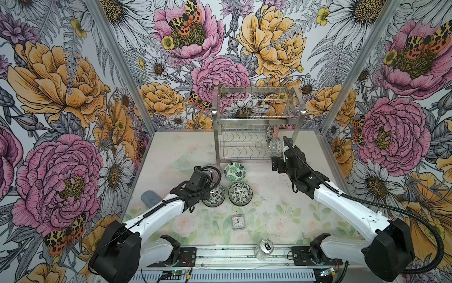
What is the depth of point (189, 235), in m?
0.81
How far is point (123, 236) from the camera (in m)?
0.46
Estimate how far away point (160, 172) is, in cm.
101.2
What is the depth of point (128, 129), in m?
0.98
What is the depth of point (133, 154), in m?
1.03
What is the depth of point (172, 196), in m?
0.58
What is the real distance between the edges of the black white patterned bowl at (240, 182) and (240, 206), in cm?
11.4
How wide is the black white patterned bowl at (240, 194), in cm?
12.1
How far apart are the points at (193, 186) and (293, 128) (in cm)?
90.2
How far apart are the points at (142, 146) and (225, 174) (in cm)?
57.7
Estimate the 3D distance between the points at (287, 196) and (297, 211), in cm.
8.4
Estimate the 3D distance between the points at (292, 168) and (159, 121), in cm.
93.9
